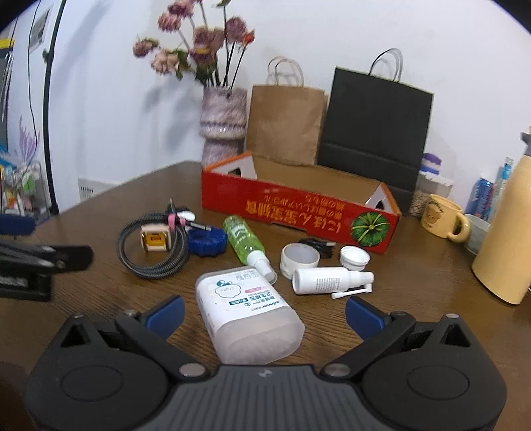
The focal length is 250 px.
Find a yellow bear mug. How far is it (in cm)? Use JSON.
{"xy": [441, 215], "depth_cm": 46.2}
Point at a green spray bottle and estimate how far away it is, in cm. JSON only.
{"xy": [244, 240], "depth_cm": 29.8}
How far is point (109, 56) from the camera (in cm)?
68.3
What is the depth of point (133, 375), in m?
0.05
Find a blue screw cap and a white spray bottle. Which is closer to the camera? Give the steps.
Blue screw cap: at (207, 244), depth: about 29.5 cm
White spray bottle: at (327, 280), depth: about 25.7 cm
Compare the depths: 25.7 < 29.5
Closer to the camera: white spray bottle
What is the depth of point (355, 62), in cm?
52.7
